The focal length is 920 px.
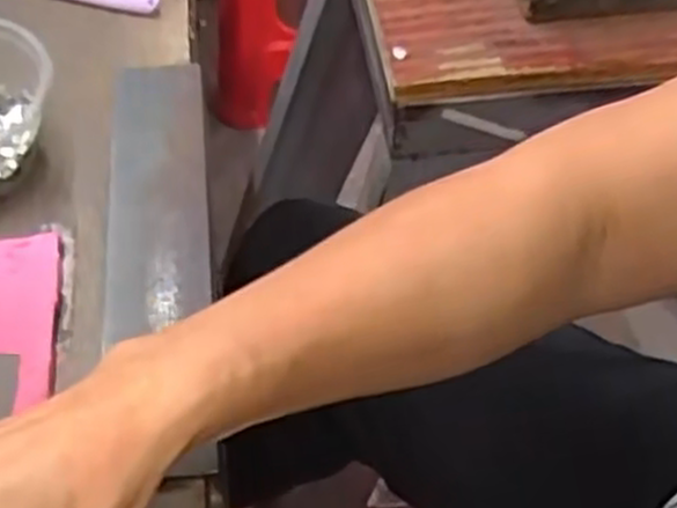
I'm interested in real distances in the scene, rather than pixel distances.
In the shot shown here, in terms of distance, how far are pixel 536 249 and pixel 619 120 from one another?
0.064 meters

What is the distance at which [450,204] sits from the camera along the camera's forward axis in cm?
35.9

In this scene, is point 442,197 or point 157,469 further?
point 442,197

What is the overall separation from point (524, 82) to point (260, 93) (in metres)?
0.883

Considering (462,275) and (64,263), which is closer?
(462,275)

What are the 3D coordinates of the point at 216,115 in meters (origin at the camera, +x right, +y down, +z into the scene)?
(-0.191, -0.219, 1.433)

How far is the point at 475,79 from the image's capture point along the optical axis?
1.875ft

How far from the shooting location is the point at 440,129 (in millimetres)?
594

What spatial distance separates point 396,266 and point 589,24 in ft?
1.038

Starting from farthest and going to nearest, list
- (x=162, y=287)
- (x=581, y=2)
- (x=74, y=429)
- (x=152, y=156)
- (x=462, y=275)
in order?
1. (x=581, y=2)
2. (x=152, y=156)
3. (x=162, y=287)
4. (x=462, y=275)
5. (x=74, y=429)

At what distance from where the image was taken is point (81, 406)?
29.4 cm

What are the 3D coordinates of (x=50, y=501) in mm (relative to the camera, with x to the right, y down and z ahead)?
(-89, 76, 275)

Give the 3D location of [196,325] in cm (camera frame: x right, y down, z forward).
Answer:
(-5.1, 2.6, 32.6)

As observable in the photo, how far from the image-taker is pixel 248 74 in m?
1.409

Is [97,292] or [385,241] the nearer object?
[385,241]

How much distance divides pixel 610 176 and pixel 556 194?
20 millimetres

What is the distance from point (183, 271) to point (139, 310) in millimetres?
27

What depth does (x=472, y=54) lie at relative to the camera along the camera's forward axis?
57.7 centimetres

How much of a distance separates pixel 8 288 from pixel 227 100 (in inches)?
41.50

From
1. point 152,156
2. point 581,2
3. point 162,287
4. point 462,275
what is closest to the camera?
point 462,275

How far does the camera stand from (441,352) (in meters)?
0.361

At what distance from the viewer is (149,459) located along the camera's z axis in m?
0.291

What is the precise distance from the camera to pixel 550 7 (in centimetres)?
58.9
